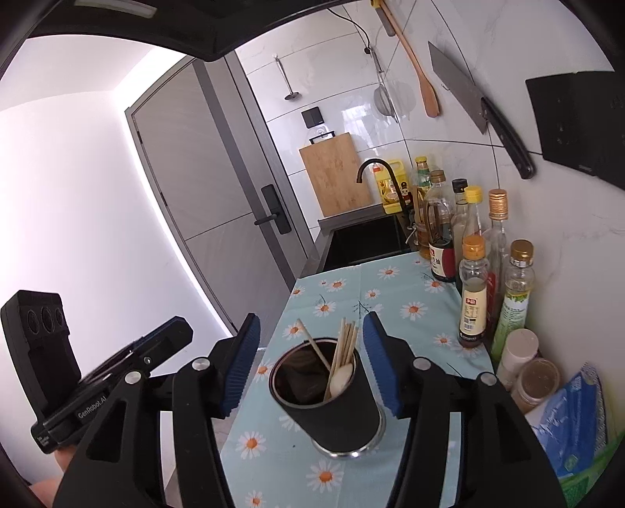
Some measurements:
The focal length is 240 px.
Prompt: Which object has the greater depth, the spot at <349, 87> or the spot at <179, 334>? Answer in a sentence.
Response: My answer is the spot at <349, 87>.

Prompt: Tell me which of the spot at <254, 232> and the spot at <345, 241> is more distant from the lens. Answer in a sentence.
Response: The spot at <254, 232> is the more distant one.

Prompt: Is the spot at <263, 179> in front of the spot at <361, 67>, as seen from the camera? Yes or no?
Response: no

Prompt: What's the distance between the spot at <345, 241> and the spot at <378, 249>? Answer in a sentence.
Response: It comes to 16.7 centimeters.

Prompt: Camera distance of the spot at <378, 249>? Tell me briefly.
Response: Maybe 113.7 centimeters.

